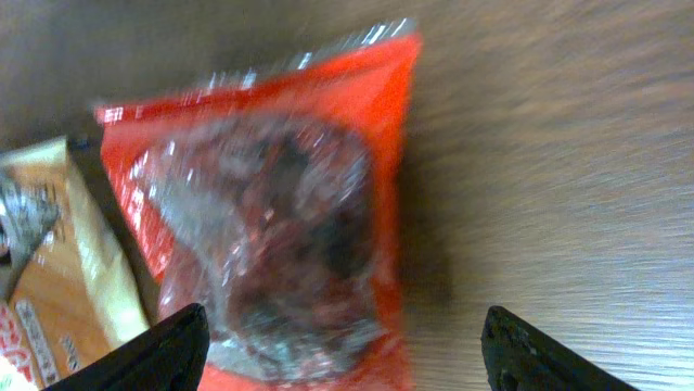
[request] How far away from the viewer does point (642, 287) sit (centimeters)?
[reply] It's roughly 9.8 cm from the lens.
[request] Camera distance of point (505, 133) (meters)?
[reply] The camera is 0.110 m from point (505, 133).
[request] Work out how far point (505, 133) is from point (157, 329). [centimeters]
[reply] Around 10.9 cm, point to point.
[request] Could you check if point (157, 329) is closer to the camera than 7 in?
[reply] Yes
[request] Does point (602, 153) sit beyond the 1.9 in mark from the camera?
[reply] Yes
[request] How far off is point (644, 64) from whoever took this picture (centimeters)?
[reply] 9.7 cm.
